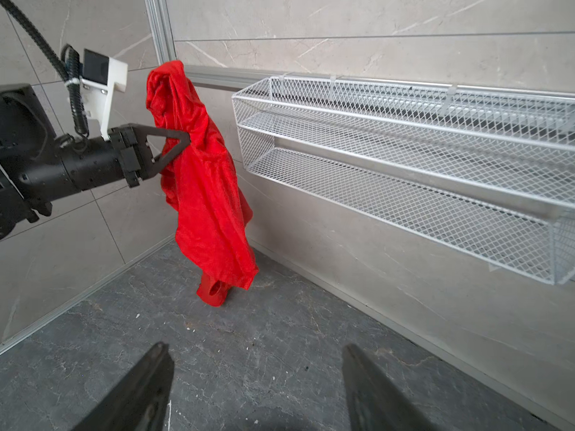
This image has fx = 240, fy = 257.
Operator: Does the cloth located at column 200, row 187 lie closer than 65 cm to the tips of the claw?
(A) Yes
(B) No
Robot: A
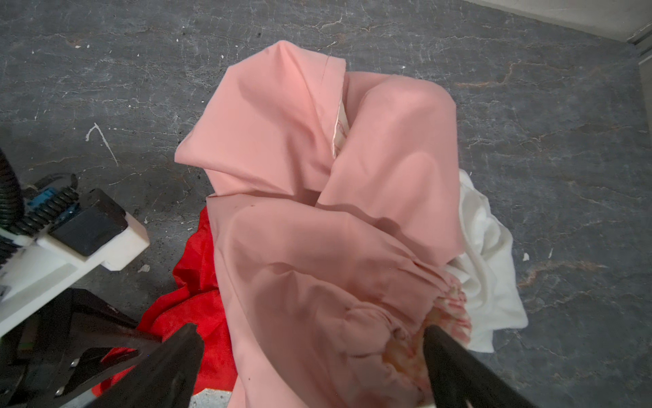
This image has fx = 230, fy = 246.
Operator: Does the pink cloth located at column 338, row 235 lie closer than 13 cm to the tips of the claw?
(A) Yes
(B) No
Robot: A
